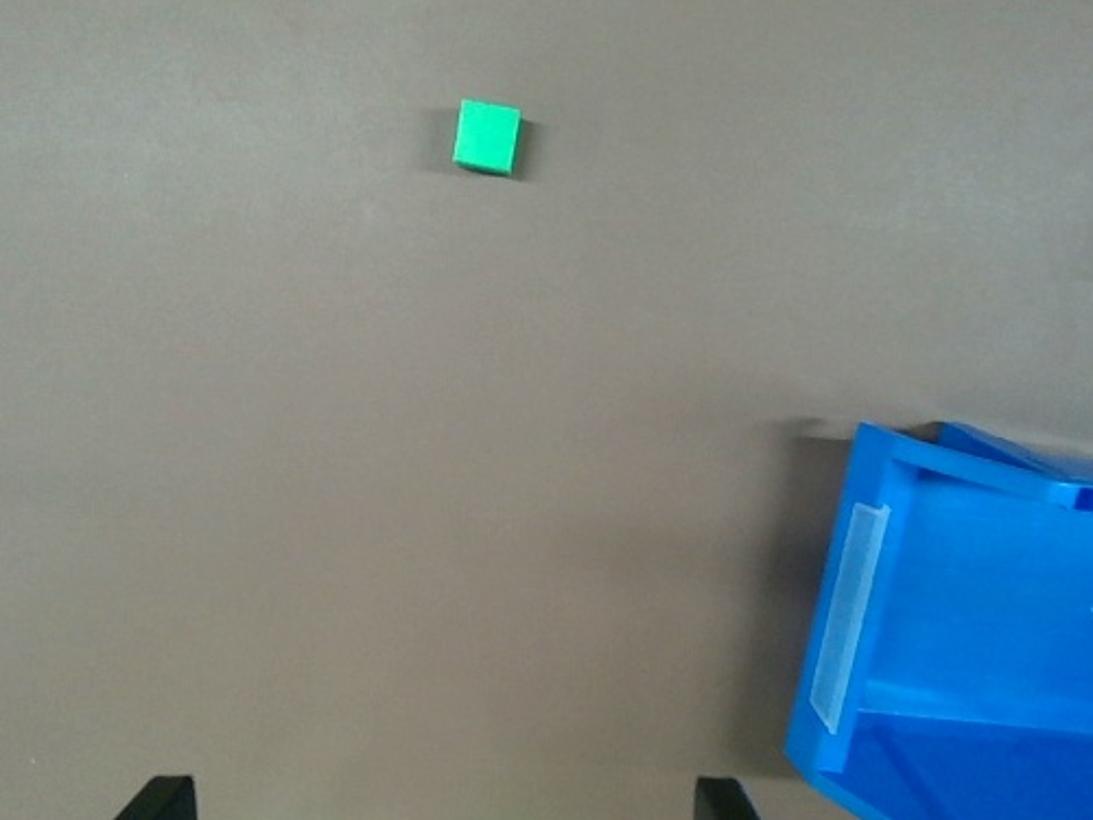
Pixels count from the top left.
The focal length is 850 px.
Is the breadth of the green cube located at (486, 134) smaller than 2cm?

no

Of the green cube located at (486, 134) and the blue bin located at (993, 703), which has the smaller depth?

the green cube

